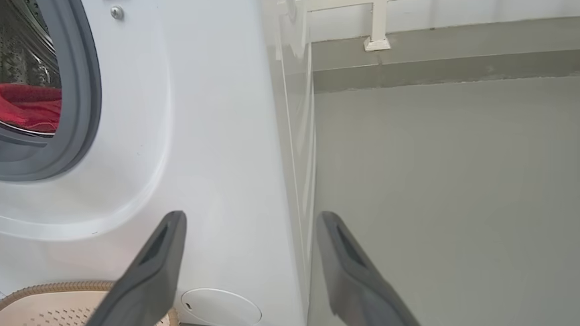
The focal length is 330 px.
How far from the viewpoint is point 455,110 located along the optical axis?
791 millimetres

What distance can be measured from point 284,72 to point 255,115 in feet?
0.134

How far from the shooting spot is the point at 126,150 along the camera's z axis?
0.265m

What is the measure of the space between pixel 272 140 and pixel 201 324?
0.331m

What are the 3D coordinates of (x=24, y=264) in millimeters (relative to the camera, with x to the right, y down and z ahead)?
(-353, 137, 380)

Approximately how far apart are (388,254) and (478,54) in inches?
23.65

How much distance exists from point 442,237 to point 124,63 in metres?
0.506

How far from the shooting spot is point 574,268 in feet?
1.571

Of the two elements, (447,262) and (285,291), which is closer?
(285,291)

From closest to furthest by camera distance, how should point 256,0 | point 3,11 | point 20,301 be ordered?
point 256,0 → point 20,301 → point 3,11

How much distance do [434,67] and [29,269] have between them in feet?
3.034

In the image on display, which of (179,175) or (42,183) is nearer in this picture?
(179,175)

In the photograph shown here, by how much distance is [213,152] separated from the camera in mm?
234

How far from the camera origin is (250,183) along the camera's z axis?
250 millimetres

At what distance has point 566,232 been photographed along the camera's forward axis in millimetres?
523

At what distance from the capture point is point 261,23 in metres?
0.179

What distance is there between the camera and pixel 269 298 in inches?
14.05

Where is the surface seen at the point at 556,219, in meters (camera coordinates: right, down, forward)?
(0.398, 0.086, 0.543)

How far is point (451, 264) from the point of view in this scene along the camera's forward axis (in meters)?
0.498

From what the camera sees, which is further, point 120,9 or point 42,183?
point 42,183

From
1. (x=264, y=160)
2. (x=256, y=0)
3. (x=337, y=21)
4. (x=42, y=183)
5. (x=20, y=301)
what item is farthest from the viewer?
(x=337, y=21)

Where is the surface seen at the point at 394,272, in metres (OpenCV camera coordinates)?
(0.148, 0.159, 0.494)

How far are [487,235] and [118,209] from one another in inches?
20.49
